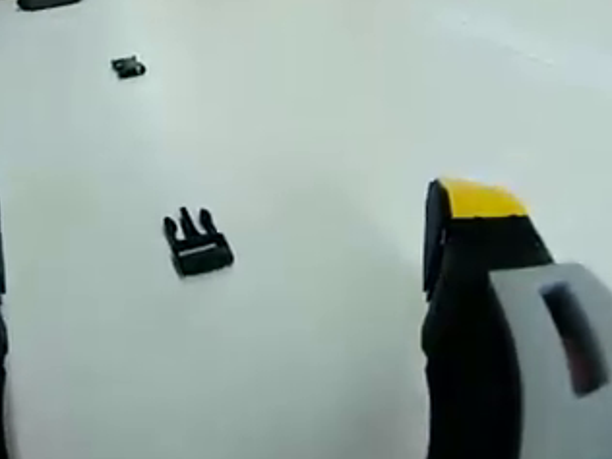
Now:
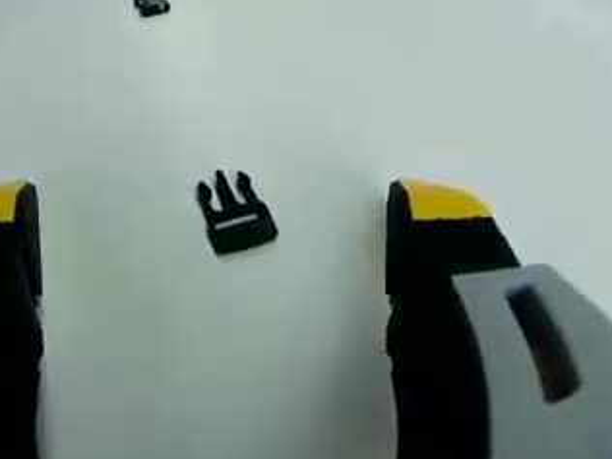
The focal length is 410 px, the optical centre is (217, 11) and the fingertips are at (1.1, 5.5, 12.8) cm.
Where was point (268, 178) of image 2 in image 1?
[229, 215]
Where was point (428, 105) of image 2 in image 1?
[392, 147]
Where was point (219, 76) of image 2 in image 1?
[191, 130]
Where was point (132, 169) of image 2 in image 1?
[107, 209]
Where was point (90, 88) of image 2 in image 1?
[71, 141]
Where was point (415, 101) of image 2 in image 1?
[379, 144]
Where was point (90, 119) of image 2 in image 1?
[70, 167]
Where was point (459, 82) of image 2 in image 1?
[422, 125]
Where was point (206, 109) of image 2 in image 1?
[176, 158]
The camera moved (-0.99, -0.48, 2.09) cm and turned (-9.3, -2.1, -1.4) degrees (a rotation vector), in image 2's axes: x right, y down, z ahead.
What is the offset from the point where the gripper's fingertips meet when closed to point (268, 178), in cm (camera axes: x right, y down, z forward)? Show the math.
In image 1: (229, 215)
Lens distortion: too large to triangulate
Depth ≈ 14.3 cm
Right of the camera ≈ 1.9 cm
Down from the camera ≈ 6.2 cm
From the fingertips = (right, down, depth) - fingertips = (1.9, 6.2, 14.3) - (1.1, 5.5, 12.8) = (0.8, 0.7, 1.5) cm
Would closing now pinch that exact spot? no
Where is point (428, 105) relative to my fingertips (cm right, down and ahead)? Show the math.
In image 1: (392, 147)
Lens distortion: too large to triangulate
Depth ≈ 17.1 cm
Right of the camera ≈ 10.0 cm
Down from the camera ≈ 4.4 cm
From the fingertips = (right, down, depth) - fingertips = (10.0, 4.4, 17.1) - (1.1, 5.5, 12.8) = (8.9, -1.1, 4.3) cm
Would closing now pinch that exact spot? no
